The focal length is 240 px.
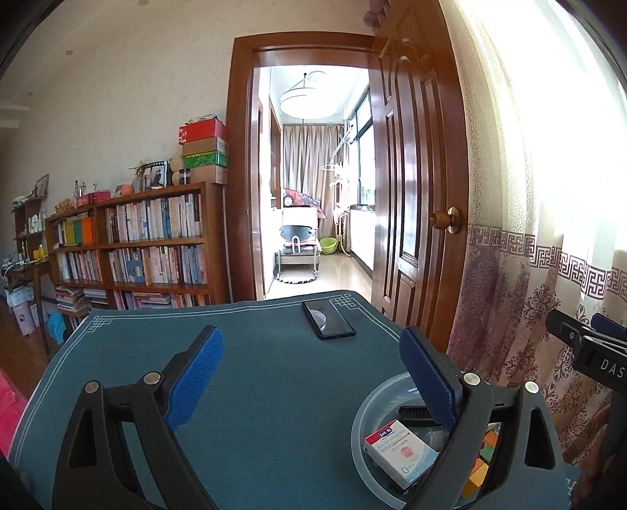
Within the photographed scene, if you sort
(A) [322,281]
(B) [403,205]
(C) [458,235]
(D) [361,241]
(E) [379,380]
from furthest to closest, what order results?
1. (D) [361,241]
2. (A) [322,281]
3. (B) [403,205]
4. (C) [458,235]
5. (E) [379,380]

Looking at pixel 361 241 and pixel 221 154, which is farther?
pixel 361 241

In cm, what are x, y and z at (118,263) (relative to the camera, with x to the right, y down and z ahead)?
(-115.2, 0.5, 111.7)

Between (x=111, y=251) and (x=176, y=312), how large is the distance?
106.2cm

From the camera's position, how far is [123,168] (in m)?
1.105

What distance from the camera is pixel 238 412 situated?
10.70 inches

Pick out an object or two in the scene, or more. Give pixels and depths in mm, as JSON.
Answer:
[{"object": "black phone", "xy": [328, 320], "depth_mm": 512}, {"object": "bowl", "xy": [361, 428], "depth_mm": 221}, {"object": "dark green table", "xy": [255, 392], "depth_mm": 314}, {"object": "wooden door", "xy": [415, 196], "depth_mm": 808}]

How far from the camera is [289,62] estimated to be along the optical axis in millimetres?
1191

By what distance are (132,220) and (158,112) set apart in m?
0.685

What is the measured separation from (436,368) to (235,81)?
1.514 m

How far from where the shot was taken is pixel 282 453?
21.5 centimetres

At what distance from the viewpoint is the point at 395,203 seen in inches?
40.78

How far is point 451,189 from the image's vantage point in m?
0.571

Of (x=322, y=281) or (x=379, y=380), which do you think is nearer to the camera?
(x=379, y=380)

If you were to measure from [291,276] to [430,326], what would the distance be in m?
2.683

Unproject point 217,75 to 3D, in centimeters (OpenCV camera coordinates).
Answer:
(-53.8, -108.8, 102.0)

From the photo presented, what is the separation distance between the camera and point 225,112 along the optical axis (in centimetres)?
109.1

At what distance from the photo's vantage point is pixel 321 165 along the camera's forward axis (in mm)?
4674
